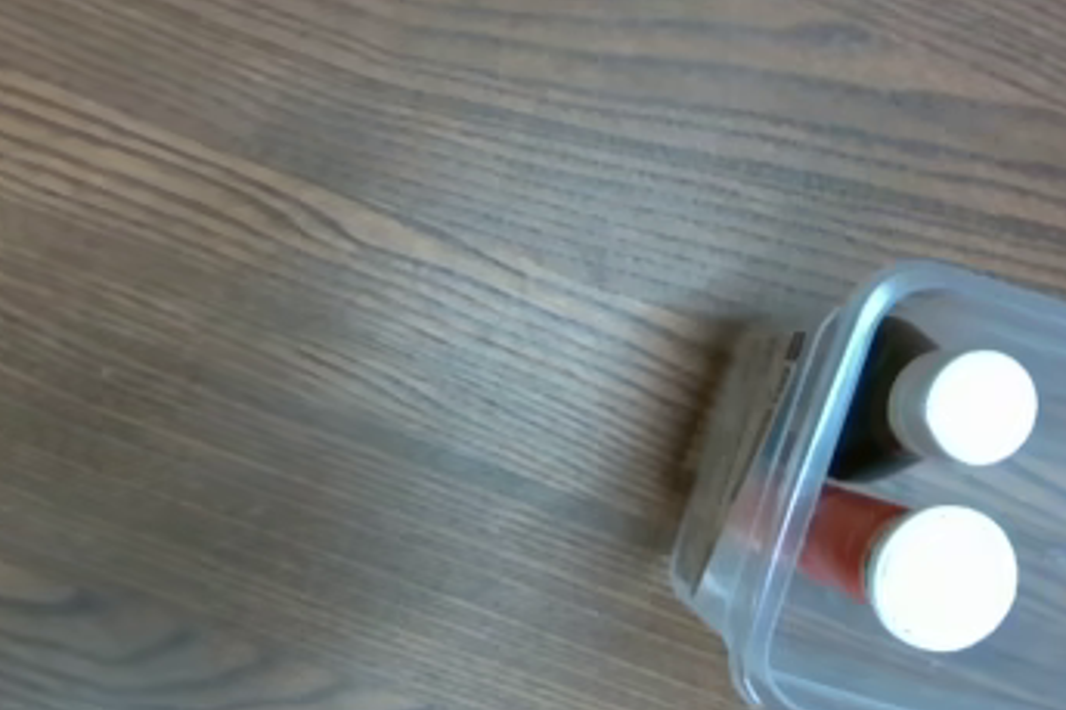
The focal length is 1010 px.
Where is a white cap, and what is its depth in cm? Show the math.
Position in the image: (940, 562)
Edge pixels: (866, 579), (1014, 579)
Span in the image = 1014 − 866 = 148 px
Real span ≈ 3.6 cm
Depth = focal length × real span / span in the image = 1010 × 3.6 / 148 = 24.6 cm
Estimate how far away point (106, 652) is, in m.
0.36
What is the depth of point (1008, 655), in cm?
38.9
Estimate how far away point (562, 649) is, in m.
0.38
